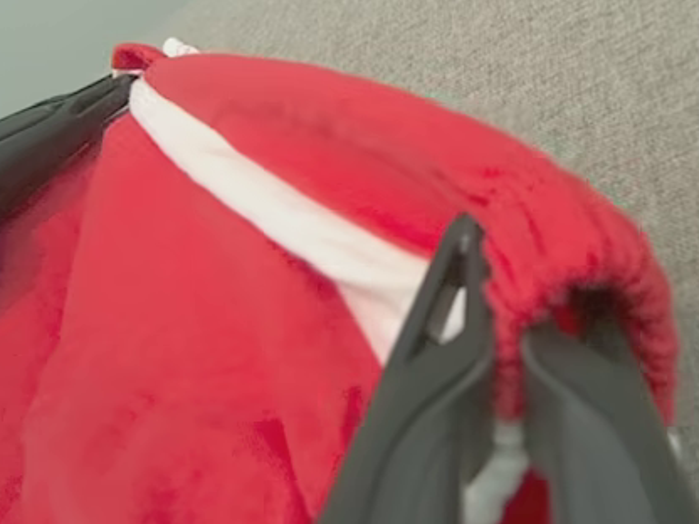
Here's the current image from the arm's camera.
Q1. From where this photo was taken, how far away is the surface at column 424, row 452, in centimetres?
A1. about 7.3 cm

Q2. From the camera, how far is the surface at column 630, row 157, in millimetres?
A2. about 162 mm

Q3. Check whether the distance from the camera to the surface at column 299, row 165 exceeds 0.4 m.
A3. no

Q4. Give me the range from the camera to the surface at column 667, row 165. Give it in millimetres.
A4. about 154 mm

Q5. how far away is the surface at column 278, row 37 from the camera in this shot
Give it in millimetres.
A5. about 309 mm

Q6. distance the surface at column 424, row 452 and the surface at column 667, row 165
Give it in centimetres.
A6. about 10.4 cm

